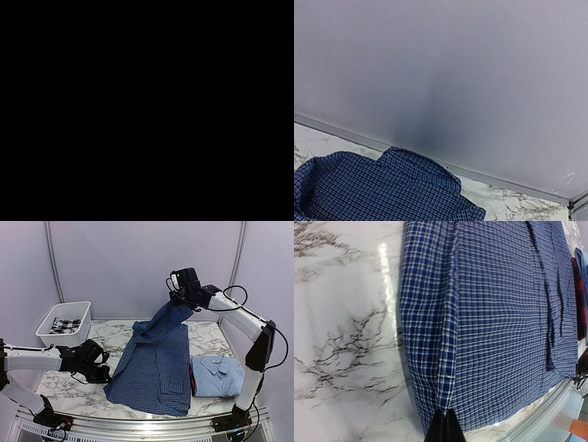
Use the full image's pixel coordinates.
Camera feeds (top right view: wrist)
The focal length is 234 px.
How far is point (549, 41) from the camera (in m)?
0.29
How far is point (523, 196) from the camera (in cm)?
53.7
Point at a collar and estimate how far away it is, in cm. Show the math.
Position in the image: (417, 168)
Opposite edges: (383, 153), (460, 183)
Span in the image = √((460 - 383)² + (183 - 153)²) = 83 px
True span ≈ 17.2 cm
Depth = focal length · true span / span in the image = 234 · 17.2 / 83 = 48.5 cm
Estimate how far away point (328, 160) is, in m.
0.42
